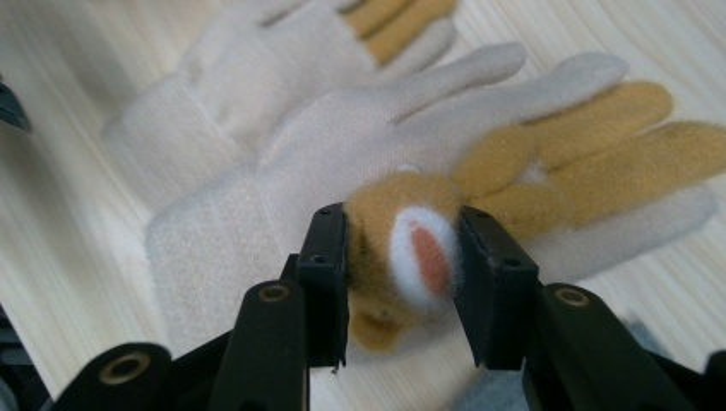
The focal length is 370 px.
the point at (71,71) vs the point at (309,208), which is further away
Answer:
The point at (71,71).
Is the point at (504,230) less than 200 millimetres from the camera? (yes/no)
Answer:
Yes.
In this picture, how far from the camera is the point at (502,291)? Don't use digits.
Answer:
Sixty-eight millimetres.
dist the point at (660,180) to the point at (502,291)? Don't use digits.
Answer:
Sixty-seven millimetres.
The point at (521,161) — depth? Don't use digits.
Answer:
Ninety-seven millimetres.
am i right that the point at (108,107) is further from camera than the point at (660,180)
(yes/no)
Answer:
Yes.
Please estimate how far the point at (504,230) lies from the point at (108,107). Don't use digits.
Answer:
Two hundred thirty millimetres.
